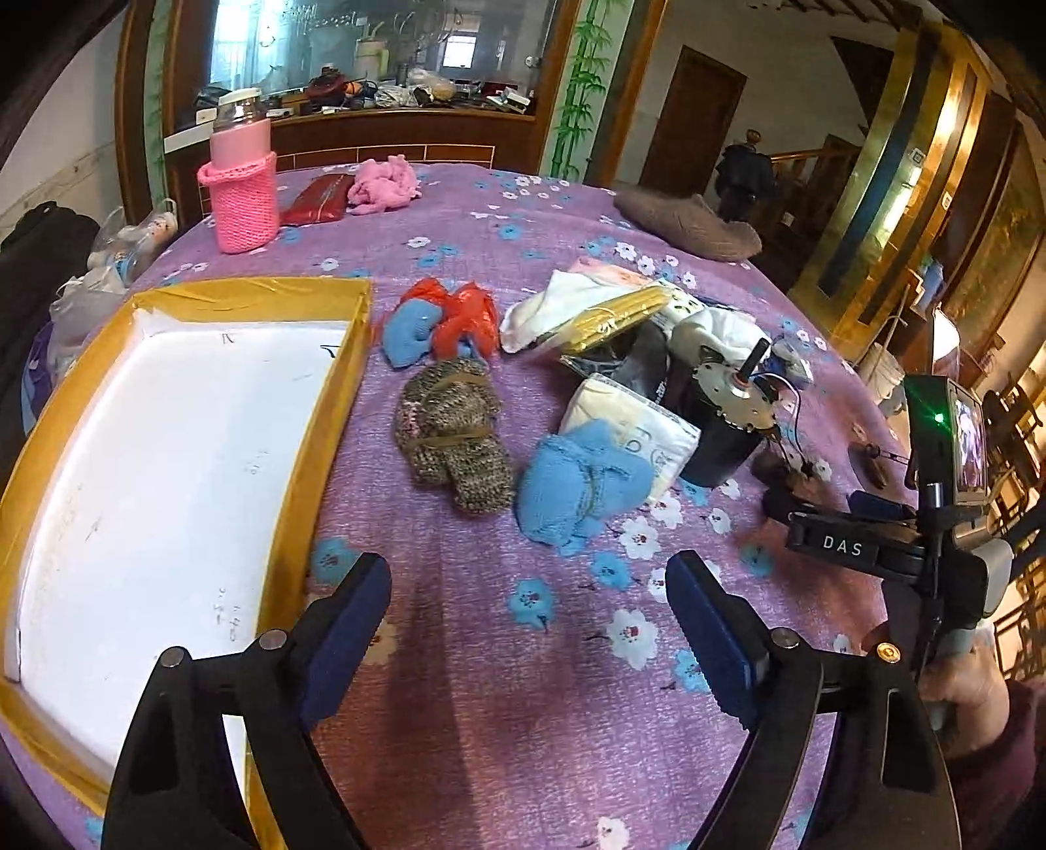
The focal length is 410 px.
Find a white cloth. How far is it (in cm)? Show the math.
Location: (652, 432)
Edges: (573, 396), (681, 470)
Size in the image = √((681 - 573)² + (470 - 396)²) = 131 px
Actual size ≈ 7.2 cm
Distance from the camera = focal length · actual size / size in the image = 410 · 7.2 / 131 = 22.5 cm
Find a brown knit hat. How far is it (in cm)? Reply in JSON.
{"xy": [444, 435], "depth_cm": 19.1}
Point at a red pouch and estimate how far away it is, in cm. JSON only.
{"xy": [321, 202], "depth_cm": 40.1}
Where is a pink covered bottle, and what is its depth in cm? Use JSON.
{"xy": [237, 175], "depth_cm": 26.2}
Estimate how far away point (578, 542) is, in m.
0.208
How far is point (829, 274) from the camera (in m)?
1.752
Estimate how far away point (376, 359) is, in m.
0.263
